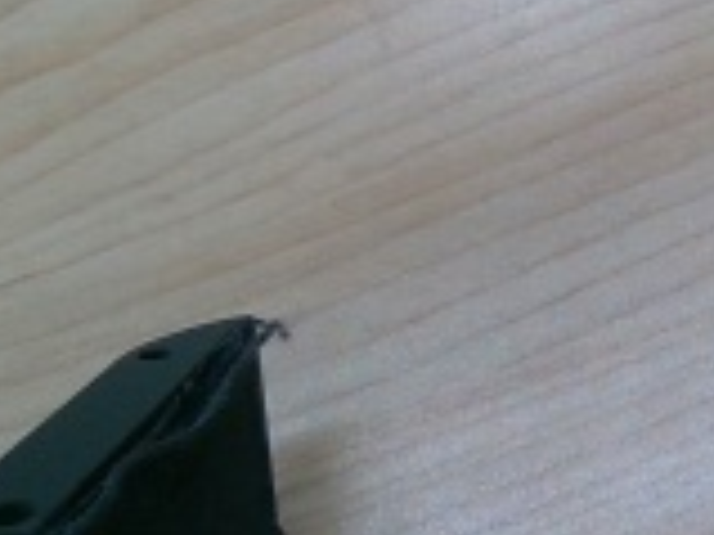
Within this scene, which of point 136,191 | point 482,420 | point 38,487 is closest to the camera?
point 38,487

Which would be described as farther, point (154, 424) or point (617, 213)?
point (617, 213)

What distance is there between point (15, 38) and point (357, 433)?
0.077 meters

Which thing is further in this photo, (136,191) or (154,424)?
(136,191)

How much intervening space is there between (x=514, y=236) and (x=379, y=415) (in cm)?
2.7

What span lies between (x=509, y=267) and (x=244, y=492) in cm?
4.4

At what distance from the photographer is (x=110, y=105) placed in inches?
5.45

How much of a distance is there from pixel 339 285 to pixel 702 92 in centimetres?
5.3

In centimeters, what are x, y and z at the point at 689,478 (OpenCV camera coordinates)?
(3.5, 2.2, 9.8)

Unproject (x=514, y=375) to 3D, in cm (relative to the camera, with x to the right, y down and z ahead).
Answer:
(1.8, 1.2, 10.8)

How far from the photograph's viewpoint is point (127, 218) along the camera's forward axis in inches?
5.07

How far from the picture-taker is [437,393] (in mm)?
109

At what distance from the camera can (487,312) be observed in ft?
0.371

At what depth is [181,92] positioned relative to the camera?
0.138 m

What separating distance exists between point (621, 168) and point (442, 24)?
0.110 feet

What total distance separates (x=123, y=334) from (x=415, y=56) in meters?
0.052

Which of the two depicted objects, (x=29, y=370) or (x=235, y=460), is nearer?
(x=235, y=460)

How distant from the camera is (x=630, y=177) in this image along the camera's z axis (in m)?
0.118

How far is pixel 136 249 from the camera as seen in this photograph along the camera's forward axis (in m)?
0.126

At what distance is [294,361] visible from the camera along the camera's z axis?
115 millimetres

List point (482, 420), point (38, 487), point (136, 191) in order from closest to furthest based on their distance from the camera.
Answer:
point (38, 487)
point (482, 420)
point (136, 191)

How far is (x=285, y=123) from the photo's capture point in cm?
13.2

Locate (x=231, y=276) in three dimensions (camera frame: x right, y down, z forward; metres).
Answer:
(-0.014, 0.001, 0.122)
